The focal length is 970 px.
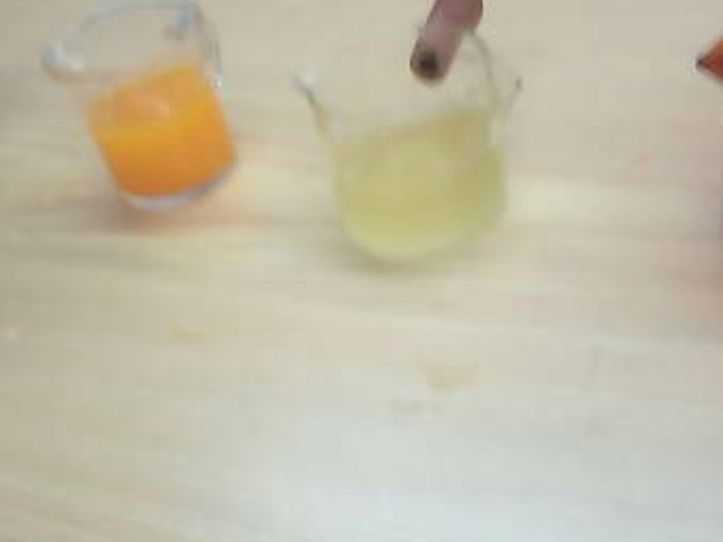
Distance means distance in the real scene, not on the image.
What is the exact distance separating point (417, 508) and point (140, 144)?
0.18 meters

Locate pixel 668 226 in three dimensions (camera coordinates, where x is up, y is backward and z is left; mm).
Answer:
(14, -316, -99)

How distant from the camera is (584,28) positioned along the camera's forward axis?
0.42 metres

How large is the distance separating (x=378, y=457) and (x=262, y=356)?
5.9 cm

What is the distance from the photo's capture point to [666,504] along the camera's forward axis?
23.8 cm

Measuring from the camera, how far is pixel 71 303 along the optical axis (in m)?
0.35

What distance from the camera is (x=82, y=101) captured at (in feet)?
1.18

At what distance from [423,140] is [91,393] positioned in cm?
13.3

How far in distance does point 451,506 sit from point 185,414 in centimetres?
9.0

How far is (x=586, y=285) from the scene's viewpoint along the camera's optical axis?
0.993 feet

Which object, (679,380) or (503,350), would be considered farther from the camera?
(503,350)

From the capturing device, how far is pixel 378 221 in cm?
32.5

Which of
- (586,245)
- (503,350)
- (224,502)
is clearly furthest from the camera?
(586,245)

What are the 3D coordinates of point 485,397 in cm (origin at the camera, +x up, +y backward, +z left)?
(-3.6, -27.6, -3.5)

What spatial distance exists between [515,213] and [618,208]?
3.4 centimetres

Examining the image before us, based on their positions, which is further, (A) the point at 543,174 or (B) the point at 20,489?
(A) the point at 543,174

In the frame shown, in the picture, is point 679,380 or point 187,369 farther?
point 187,369

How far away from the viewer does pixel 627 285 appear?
0.981 ft

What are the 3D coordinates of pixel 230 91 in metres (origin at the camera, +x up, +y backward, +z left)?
(0.080, -0.442, 0.059)

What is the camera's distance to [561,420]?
26.4 centimetres

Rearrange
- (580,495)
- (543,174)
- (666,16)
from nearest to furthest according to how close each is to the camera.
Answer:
(580,495)
(543,174)
(666,16)

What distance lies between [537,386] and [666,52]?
0.18 meters

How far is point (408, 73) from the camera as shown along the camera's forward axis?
357mm
